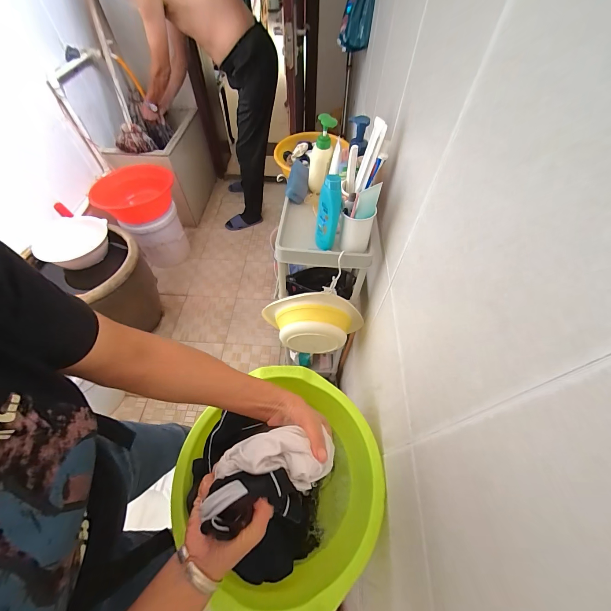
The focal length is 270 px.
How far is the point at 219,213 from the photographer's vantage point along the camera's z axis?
2.175 metres

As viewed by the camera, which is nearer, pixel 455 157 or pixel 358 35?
pixel 455 157

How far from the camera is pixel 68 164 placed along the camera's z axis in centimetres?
130.4

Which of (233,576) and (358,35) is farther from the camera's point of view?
(358,35)

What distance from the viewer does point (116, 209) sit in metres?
1.424

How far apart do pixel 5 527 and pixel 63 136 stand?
1684mm

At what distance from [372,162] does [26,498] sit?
67.9cm

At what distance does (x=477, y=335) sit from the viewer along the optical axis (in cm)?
25.7

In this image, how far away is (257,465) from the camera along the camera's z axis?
1.107 ft

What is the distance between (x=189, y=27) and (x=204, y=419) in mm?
1506

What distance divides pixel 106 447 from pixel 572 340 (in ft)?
1.891

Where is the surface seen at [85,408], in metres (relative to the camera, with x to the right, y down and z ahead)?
(-0.220, 0.103, 0.272)

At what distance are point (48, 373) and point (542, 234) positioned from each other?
398 millimetres

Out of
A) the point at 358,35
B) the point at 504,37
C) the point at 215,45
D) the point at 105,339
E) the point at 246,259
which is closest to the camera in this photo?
the point at 504,37

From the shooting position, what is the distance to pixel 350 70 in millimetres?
1358

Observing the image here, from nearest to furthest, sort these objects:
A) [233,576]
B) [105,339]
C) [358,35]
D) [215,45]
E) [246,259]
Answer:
[105,339] → [233,576] → [358,35] → [215,45] → [246,259]

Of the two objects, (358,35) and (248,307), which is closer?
(358,35)

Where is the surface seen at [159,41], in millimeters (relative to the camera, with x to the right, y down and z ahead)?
(-673, -1219, 1256)

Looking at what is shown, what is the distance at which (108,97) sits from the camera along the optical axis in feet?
4.595

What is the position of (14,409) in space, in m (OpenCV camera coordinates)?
(-0.216, 0.077, 0.202)

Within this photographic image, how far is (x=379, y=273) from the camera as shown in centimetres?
68.4

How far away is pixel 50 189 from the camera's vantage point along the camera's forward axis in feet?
4.176

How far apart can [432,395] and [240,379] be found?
0.291 m
